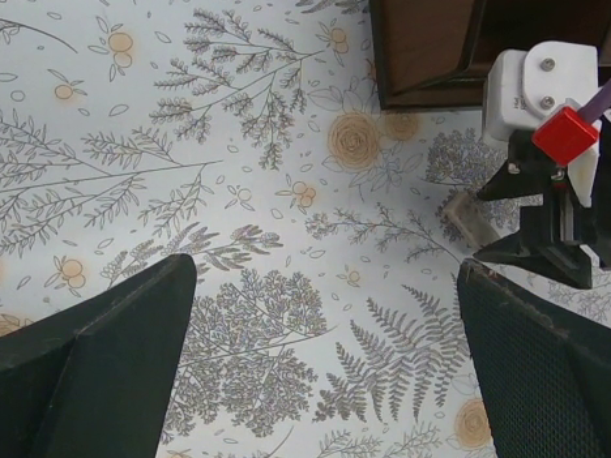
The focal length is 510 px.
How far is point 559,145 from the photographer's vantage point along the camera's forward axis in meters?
0.204

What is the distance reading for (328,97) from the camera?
340 millimetres

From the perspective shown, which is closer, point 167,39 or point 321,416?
point 167,39

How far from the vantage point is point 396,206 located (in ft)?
1.190

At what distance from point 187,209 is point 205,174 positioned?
0.024 meters

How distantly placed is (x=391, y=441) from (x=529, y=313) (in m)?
0.305

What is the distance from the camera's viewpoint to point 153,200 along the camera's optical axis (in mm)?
304

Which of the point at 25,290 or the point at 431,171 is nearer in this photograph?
the point at 25,290

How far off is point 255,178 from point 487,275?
22.1 cm

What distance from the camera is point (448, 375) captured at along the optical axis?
38.6 cm

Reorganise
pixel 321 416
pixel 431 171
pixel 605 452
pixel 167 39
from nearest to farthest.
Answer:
pixel 605 452
pixel 167 39
pixel 321 416
pixel 431 171

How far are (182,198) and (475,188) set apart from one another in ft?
0.721

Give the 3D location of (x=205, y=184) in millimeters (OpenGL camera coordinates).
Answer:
(-61, 27, -314)

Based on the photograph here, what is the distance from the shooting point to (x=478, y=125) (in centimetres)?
38.6

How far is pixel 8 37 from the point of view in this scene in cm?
27.3

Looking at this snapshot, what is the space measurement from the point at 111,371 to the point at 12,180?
0.727 ft

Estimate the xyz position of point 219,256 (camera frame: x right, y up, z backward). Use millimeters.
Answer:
(-52, -17, -320)

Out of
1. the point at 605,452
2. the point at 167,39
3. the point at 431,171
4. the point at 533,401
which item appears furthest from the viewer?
the point at 431,171

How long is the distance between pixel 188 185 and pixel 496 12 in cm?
22.1

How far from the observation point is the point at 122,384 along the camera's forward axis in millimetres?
103

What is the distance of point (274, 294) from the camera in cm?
33.3

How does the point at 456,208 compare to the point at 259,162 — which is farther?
the point at 456,208

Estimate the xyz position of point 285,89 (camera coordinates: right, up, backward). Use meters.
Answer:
(-0.013, 0.091, -0.329)
